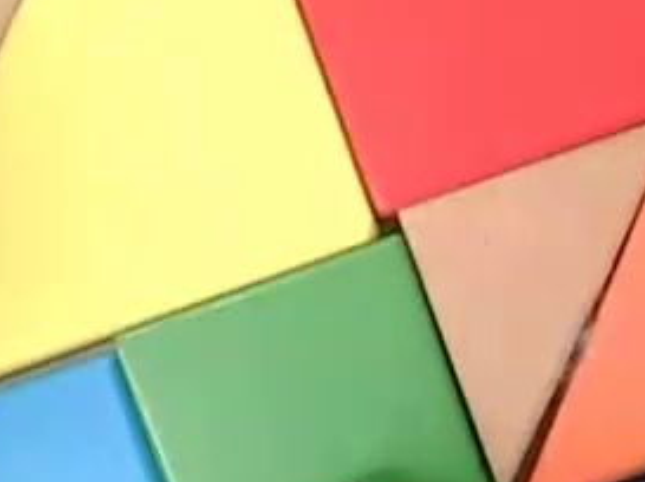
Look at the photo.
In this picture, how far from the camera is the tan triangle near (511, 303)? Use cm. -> Roughly 12.3 centimetres.
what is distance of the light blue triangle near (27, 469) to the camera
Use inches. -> Roughly 5.2 inches.
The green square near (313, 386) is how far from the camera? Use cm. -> Roughly 12.7 centimetres.
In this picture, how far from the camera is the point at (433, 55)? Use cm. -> Roughly 12.7 centimetres.
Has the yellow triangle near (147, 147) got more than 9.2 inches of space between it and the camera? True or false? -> False.
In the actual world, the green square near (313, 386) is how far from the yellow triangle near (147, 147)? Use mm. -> Roughly 35 millimetres.
